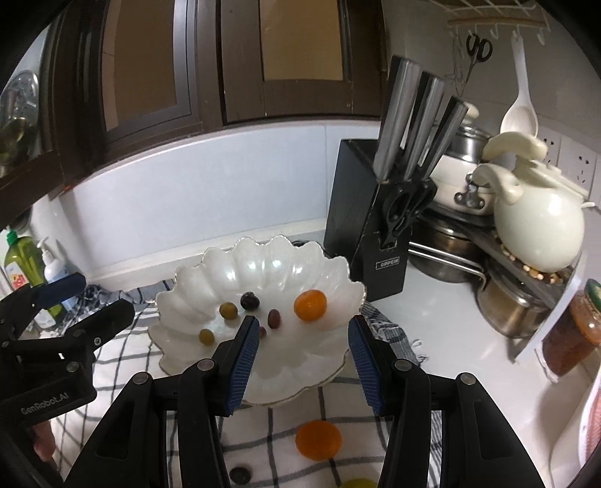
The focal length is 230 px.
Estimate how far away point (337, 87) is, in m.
0.380
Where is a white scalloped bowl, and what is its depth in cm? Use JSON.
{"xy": [299, 356], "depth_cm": 27.2}
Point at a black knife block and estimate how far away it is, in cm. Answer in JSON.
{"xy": [355, 228], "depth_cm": 30.2}
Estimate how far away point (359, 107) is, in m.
0.415
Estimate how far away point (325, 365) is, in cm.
23.2
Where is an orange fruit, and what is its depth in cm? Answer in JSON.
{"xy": [310, 304], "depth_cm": 30.4}
